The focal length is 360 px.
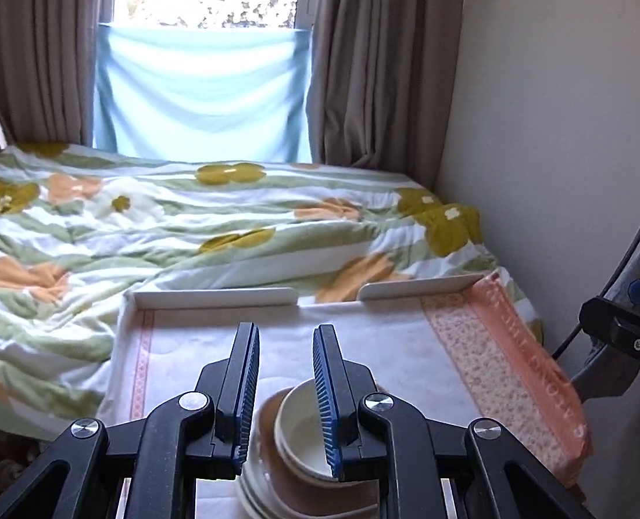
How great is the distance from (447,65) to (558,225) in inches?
33.93

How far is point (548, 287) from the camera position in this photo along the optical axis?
1001 mm

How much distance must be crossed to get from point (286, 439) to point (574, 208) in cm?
104.3

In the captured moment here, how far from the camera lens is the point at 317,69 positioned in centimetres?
140.2

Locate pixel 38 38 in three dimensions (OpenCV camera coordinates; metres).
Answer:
(-1.140, -0.912, 0.911)

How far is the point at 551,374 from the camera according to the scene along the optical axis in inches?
18.60

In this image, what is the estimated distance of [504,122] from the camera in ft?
3.770

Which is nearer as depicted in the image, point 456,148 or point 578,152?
point 578,152

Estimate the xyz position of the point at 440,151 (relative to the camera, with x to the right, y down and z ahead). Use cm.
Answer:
(57.4, -49.9, 157.0)

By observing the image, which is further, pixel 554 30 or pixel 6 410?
pixel 554 30

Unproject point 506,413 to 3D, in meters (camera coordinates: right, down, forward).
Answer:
(0.279, 0.229, 0.444)

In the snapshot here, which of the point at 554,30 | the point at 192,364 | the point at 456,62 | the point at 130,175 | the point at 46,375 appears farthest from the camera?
the point at 456,62

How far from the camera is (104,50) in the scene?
118.3 centimetres

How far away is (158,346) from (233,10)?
149.6 centimetres

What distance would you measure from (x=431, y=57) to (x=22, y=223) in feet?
5.471

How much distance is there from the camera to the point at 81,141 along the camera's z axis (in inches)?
51.54

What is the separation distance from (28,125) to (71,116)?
22.8cm

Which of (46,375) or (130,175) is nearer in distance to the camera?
(46,375)

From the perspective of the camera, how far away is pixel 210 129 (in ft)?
5.045

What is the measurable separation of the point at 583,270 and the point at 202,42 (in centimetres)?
170.0

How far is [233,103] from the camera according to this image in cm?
150.5

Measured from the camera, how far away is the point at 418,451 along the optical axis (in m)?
0.064

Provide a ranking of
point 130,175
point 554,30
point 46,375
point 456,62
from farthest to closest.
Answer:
point 456,62
point 130,175
point 554,30
point 46,375
